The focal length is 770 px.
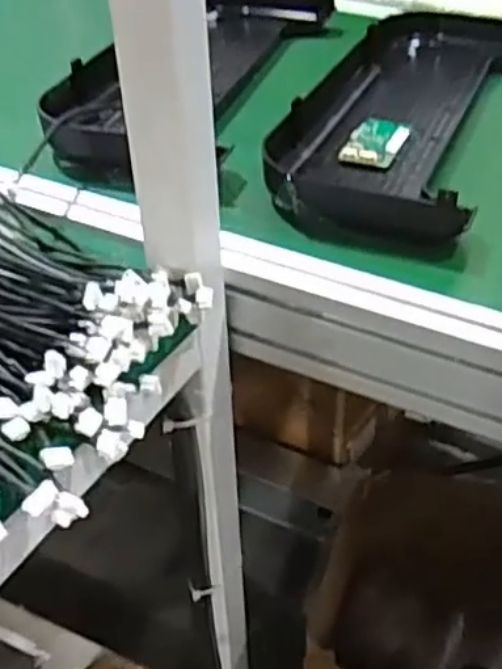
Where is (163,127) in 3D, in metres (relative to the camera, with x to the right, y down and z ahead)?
(-0.050, -0.121, 0.476)

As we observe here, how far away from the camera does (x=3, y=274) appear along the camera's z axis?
0.540 m

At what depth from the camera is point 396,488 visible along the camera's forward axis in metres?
1.175

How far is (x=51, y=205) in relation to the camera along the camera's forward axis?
656 millimetres

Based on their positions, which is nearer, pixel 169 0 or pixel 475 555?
pixel 169 0

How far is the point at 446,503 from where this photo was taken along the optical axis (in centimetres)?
113.2

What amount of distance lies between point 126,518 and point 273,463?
281mm

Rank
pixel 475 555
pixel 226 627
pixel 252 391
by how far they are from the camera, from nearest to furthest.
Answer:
pixel 226 627 → pixel 475 555 → pixel 252 391

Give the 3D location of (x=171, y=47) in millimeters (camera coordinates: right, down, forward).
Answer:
(-42, -157, 448)

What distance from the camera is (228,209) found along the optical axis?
0.661 meters

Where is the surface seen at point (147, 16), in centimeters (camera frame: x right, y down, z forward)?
(-5.4, -16.9, 43.8)

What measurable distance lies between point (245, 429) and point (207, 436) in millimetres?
669

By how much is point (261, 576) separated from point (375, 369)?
869 millimetres

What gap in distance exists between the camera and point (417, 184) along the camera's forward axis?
685 millimetres

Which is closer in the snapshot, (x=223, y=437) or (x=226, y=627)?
(x=223, y=437)

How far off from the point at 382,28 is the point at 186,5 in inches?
20.88

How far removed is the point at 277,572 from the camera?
1.345m

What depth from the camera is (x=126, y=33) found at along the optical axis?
0.452 m

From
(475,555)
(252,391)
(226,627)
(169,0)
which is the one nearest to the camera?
(169,0)

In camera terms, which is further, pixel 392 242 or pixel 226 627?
pixel 226 627

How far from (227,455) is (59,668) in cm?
60.0

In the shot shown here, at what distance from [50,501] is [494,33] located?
799mm

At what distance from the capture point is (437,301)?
55.0cm
